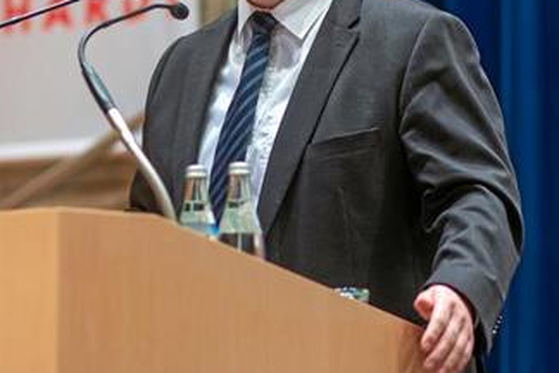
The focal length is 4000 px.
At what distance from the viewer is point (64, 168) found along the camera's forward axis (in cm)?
1066

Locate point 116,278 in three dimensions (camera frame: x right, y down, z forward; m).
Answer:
(-0.17, 0.10, 4.13)

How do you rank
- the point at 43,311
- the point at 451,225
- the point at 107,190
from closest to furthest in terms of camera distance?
the point at 43,311, the point at 451,225, the point at 107,190

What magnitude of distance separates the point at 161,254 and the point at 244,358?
0.22 m

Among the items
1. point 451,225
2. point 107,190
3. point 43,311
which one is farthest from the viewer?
point 107,190

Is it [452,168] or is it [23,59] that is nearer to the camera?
[452,168]

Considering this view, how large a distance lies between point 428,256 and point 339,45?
0.32 meters

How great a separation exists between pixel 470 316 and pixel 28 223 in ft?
3.06

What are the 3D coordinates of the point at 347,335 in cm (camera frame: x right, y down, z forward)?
(8, 17, 463)

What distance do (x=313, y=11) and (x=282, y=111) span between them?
23 centimetres

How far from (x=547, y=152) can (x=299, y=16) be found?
3.83 metres

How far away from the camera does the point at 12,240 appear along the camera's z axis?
4.07 m

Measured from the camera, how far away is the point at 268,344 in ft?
14.6

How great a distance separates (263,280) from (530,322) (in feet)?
16.7

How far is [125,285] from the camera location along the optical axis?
4.15 m

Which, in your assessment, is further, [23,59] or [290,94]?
[23,59]

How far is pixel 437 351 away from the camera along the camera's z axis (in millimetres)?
4759

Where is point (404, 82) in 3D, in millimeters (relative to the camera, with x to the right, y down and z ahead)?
(170, -142, 5437)

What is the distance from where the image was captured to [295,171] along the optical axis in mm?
5412

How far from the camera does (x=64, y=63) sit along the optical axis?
10892mm

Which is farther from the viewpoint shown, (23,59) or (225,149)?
(23,59)

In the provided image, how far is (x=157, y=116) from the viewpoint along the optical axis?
6.04 meters

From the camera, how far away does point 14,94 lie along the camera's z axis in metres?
11.1
